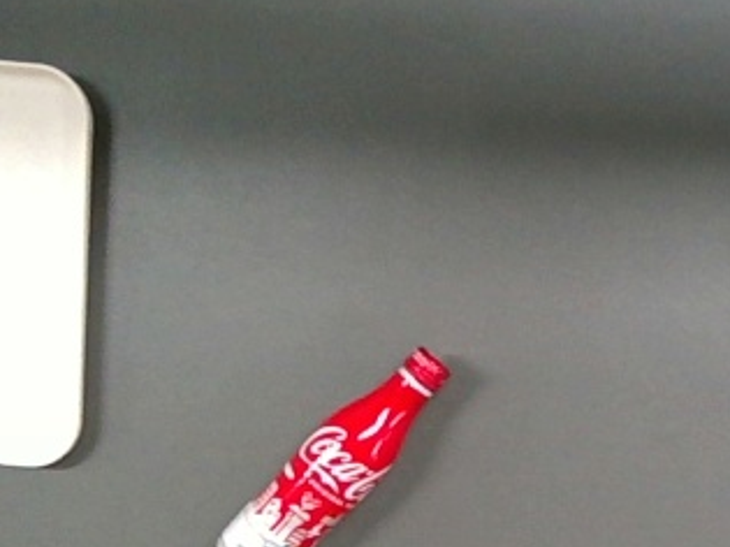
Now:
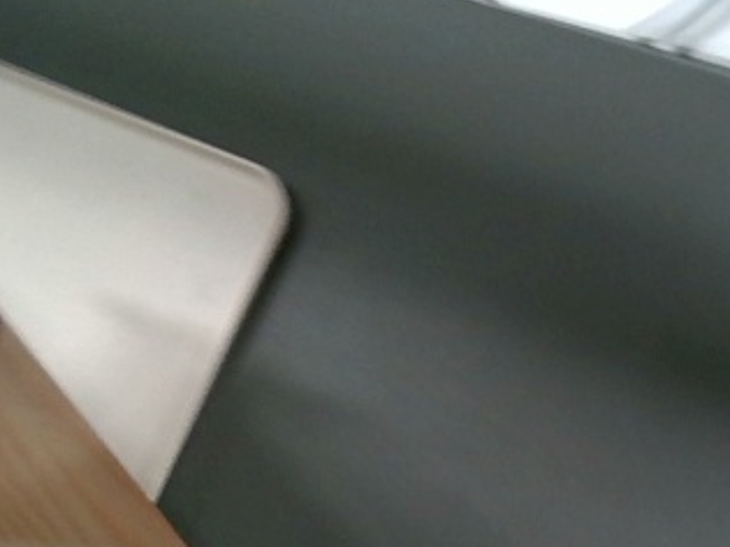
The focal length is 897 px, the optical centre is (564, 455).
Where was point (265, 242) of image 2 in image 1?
[81, 137]
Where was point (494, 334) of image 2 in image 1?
[326, 158]
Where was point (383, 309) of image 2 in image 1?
[217, 168]
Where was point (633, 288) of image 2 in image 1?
[436, 74]
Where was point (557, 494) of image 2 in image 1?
[432, 284]
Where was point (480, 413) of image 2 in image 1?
[340, 234]
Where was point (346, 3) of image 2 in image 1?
out of view
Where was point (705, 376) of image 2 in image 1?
[525, 136]
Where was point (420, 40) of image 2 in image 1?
out of view
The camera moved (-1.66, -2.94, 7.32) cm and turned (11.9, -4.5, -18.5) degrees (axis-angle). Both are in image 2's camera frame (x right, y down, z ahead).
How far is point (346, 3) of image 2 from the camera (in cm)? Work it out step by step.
In image 1: out of view, so can't triangulate
Depth: about 60.1 cm
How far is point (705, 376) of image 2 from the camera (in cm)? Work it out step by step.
In image 1: (525, 136)
Lens distortion: small
Corrected for the turn = (525, 136) rotated by (-11.9, 4.5, 18.5) degrees = (664, 345)
Disparity in x = 664 - 705 = -41 px
Pixels from centre = 664 - 564 = 100 px
Depth = (focal length * move right - pixels from centre * move ahead) / disparity = (897 * (-1.66) - 100 * 7.32) / (-41) = (-1489.02 - 732) / (-41) = -2221.02 / (-41) = 54.2 cm
